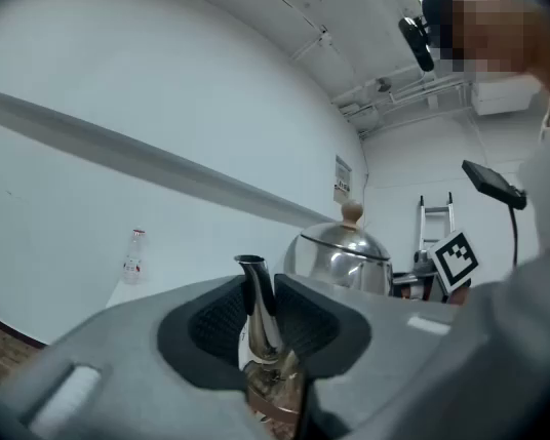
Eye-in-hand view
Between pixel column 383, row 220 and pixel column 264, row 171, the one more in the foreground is pixel column 264, row 171.
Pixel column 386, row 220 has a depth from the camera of 187.9 centimeters.
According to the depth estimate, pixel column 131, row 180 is 60.7 centimeters from the camera.
